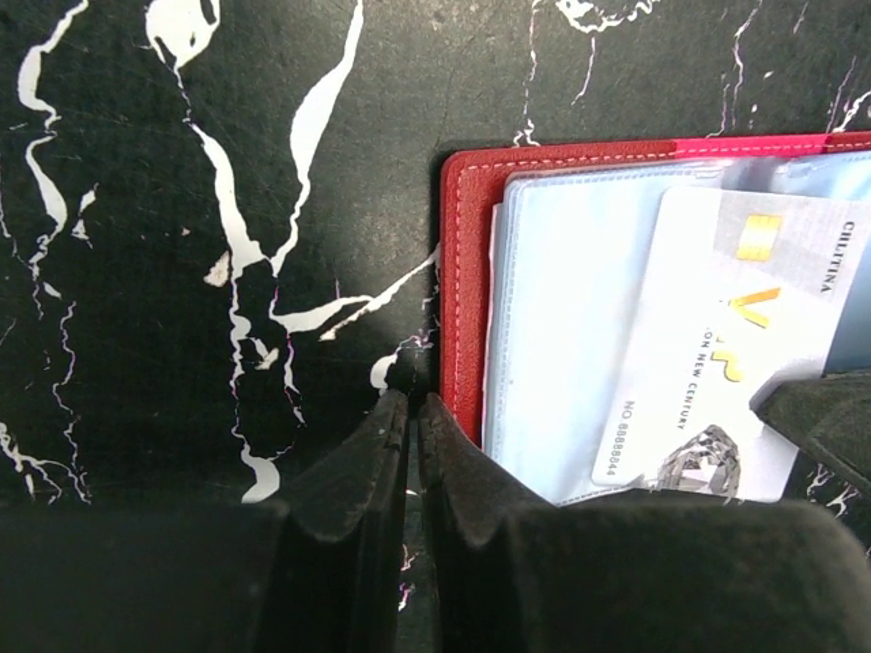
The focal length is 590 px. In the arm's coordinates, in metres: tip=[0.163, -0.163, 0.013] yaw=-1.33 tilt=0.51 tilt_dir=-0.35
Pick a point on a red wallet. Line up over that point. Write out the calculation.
Red wallet: pixel (467, 274)
Going straight down, the gripper lands at: (408, 399)
Error right in the picture ≈ 0.013 m
Error up in the picture ≈ 0.034 m
Picture right, in the arm's axes = (cos(yaw), sin(yaw)) = (cos(-1.33), sin(-1.33)) = (0.238, -0.971)
Picture up, in the arm's axes = (-sin(yaw), cos(yaw)) = (0.971, 0.238)
Move = error right × picture right + error up × picture up = 0.013 × (0.238, -0.971) + 0.034 × (0.971, 0.238) = (0.036, -0.005) m
Target = tip + move = (0.163, -0.163) + (0.036, -0.005) = (0.199, -0.168) m
Distance to move = √(0.036² + (-0.005)²) = 0.036 m
Lined up before the move (within 0.02 m)? 0.036 ≥ 0.02, so no
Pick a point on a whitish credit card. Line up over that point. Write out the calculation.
Whitish credit card: pixel (724, 340)
Going straight down, the gripper lands at: (408, 399)
Error right in the picture ≈ 0.080 m
Error up in the picture ≈ 0.012 m
Picture right, in the arm's axes = (cos(yaw), sin(yaw)) = (cos(-1.33), sin(-1.33)) = (0.238, -0.971)
Picture up, in the arm's axes = (-sin(yaw), cos(yaw)) = (0.971, 0.238)
Move = error right × picture right + error up × picture up = 0.080 × (0.238, -0.971) + 0.012 × (0.971, 0.238) = (0.031, -0.075) m
Target = tip + move = (0.163, -0.163) + (0.031, -0.075) = (0.194, -0.238) m
Distance to move = √(0.031² + (-0.075)²) = 0.081 m
Lined up before the move (within 0.02 m)? 0.081 ≥ 0.02, so no
